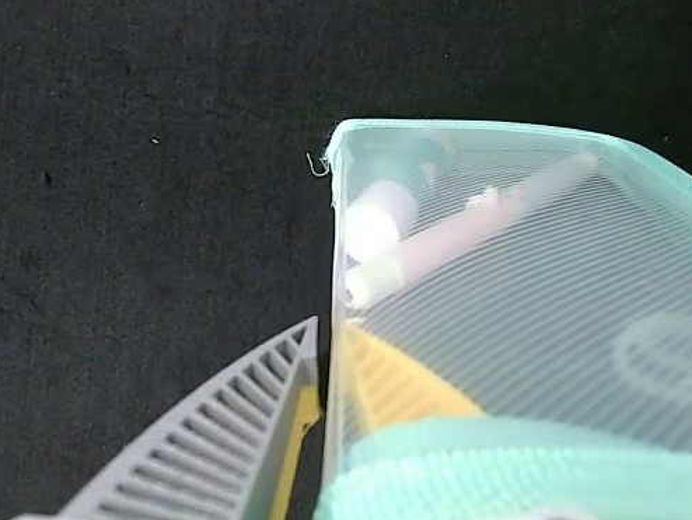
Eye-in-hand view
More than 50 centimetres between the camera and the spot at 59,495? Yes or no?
No.

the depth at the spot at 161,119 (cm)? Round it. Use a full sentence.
In camera coordinates, the spot at 161,119 has a depth of 24 centimetres.

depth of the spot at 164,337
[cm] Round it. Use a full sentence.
The camera sees the spot at 164,337 at a depth of 26 centimetres.

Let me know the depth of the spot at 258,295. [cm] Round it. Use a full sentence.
The distance between the lens and the spot at 258,295 is 25 centimetres.

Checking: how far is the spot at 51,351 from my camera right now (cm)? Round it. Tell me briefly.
The depth of the spot at 51,351 is 26 centimetres.

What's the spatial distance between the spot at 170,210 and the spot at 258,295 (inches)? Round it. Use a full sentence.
The vector from the spot at 170,210 to the spot at 258,295 has a length of 2 inches.

